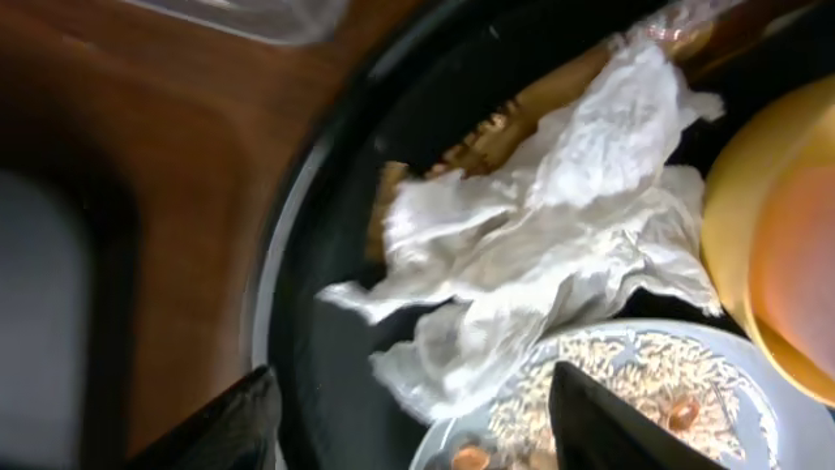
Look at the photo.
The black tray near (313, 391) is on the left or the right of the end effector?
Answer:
Left
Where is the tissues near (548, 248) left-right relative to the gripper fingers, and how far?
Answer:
4.2 cm right
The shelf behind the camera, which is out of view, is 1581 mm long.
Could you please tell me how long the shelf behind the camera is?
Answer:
1581 mm
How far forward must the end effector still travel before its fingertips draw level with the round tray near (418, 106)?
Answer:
9.6 cm
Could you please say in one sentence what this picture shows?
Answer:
A crumpled white tissue lies on a black round tray next to a yellow cup-like container and a pale dish with a grain-like pattern, with dark gripper fingers at the bottom edge.
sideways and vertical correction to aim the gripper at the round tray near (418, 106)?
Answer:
0.0 cm right, 4.6 cm up
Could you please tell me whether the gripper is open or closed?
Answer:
It is open.
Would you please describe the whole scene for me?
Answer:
A black tray with a curved rim sits on a brown wooden surface, holding a crumpled white tissue, a yellow container with something orange inside, and a pale round dish with a grain-like pattern. Part of a clear plastic item is visible at the top, and a blurry dark object with a grey surface is on the left. Two dark gripper fingers reach in from the bottom edge.
